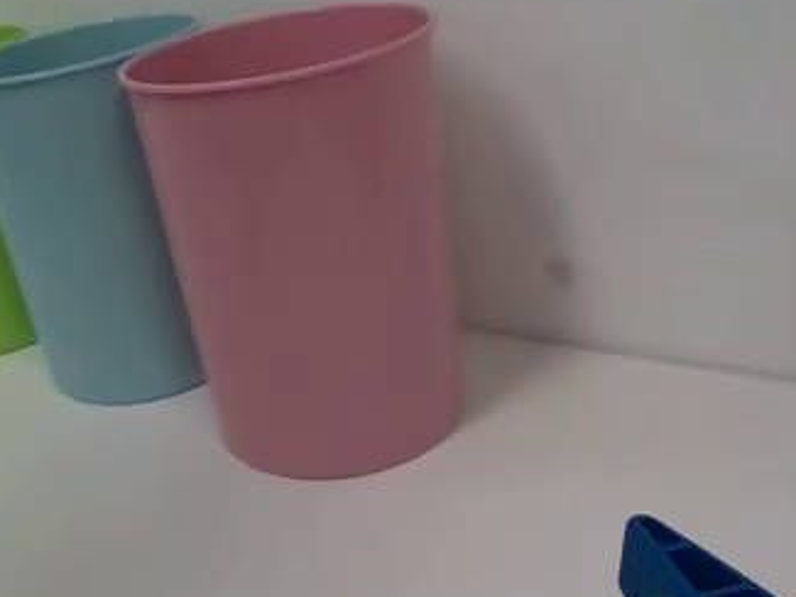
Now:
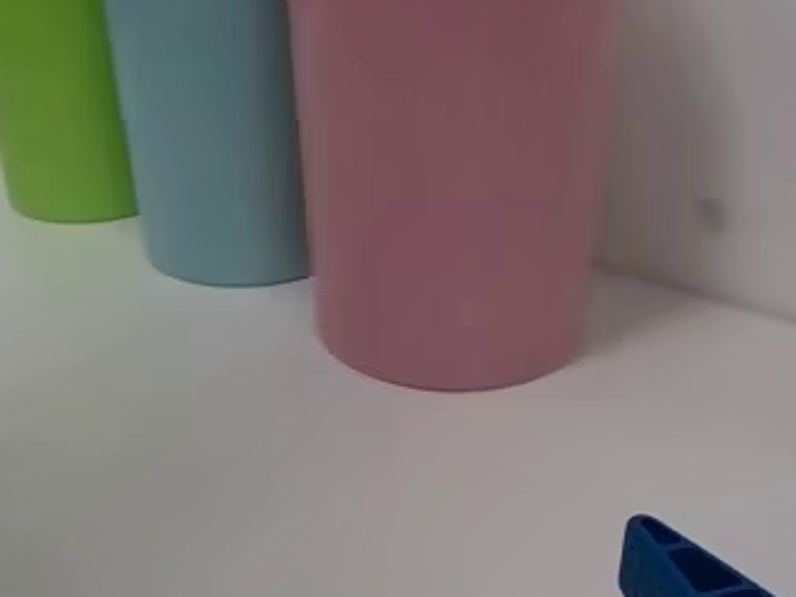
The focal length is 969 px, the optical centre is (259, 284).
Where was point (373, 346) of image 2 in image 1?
[271, 447]
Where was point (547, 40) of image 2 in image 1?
[376, 158]
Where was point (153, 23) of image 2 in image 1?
[23, 174]
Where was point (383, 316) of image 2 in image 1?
[275, 420]
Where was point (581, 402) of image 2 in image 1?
[466, 470]
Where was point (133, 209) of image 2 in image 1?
[33, 337]
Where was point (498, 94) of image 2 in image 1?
[341, 211]
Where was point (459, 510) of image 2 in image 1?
[365, 595]
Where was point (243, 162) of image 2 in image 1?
[128, 288]
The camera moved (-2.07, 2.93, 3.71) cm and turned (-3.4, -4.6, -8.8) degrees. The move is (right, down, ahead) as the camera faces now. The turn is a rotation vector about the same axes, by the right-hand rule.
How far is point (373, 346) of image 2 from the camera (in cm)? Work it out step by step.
Same point in image 1: (271, 447)
Lens distortion: small
Without the rotation = (271, 447) rotated by (3.4, 4.6, 8.8) degrees = (328, 395)
Shift in y = 395 - 346 = 49 px
Pixels from centre = 395 - 284 = 111 px
Depth = (focal length * move down - pixels from centre * move ahead) / shift = (969 * 2.93 - 111 * 3.71) / 49 = (2839.17 - 411.81) / 49 = 2427.36 / 49 = 49.5 cm
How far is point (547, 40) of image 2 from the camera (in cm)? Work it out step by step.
Same point in image 1: (376, 158)
Lens distortion: small
Without the rotation = (376, 158) rotated by (3.4, 4.6, 8.8) degrees = (480, 123)
Shift in y = 123 - 40 = 83 px
Pixels from centre = 123 - 284 = -161 px
Depth = (focal length * move down - pixels from centre * move ahead) / shift = (969 * 2.93 - (-161) * 3.71) / 83 = (2839.17 - (-597.31)) / 83 = 3436.48 / 83 = 41.4 cm
